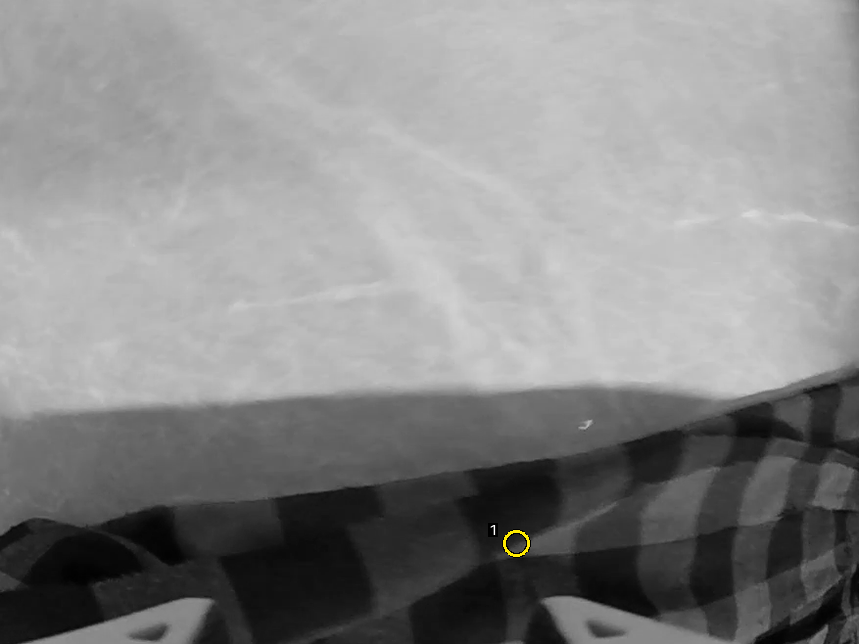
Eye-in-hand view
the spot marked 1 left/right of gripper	Right
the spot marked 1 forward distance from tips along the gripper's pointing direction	96 millimetres
